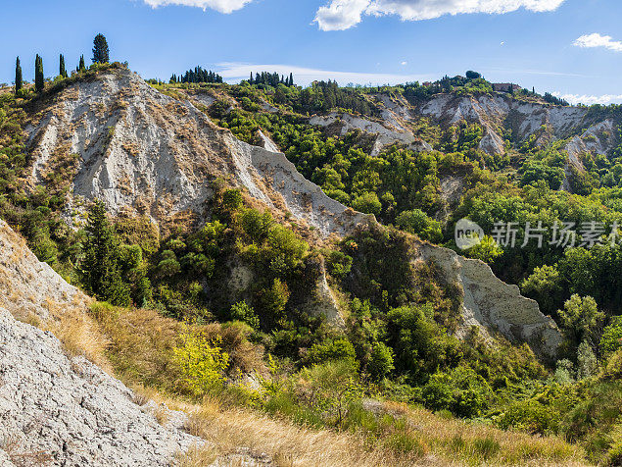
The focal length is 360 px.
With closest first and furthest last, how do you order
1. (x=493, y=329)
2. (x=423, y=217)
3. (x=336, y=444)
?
1. (x=336, y=444)
2. (x=493, y=329)
3. (x=423, y=217)

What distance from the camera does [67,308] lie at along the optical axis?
37.0 ft

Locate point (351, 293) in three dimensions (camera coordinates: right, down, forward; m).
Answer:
(3.06, 4.75, 29.04)

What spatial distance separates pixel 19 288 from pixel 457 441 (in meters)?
12.7

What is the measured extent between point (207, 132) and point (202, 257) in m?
16.9

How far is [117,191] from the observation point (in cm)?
2863

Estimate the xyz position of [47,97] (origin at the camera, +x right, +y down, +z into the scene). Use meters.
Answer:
(-28.31, -14.56, 36.69)

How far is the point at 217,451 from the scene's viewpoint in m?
5.43

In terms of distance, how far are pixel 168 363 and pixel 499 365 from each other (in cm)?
2644

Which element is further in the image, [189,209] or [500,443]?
[189,209]

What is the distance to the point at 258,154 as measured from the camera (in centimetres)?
3793

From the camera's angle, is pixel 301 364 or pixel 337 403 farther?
pixel 301 364

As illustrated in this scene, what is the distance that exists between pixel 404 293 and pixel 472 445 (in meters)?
21.4

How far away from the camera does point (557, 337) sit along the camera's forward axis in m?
31.9

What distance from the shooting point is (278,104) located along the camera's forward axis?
7201 centimetres

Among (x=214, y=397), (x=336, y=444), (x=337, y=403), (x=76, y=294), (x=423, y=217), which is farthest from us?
(x=423, y=217)

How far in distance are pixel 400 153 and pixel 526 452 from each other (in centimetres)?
4848

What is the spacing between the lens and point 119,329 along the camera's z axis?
1079cm

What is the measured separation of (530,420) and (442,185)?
4005cm

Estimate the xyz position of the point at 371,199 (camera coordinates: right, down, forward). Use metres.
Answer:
(7.55, -4.31, 47.16)

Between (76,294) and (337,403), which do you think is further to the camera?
(76,294)

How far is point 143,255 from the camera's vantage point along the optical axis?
25613 mm

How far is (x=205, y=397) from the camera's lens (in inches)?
325
